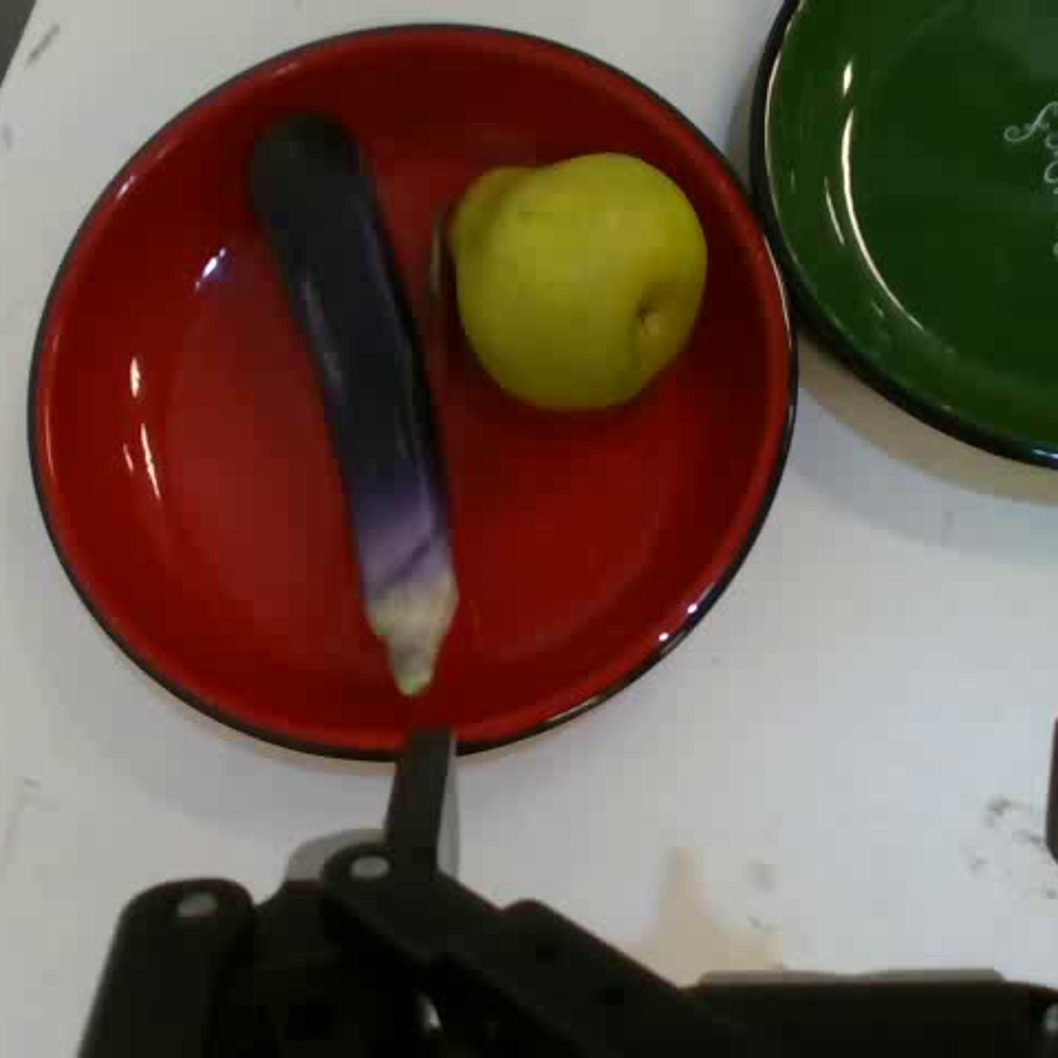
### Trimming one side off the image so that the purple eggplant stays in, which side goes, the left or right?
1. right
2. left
1

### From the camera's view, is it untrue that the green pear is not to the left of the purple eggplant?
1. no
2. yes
1

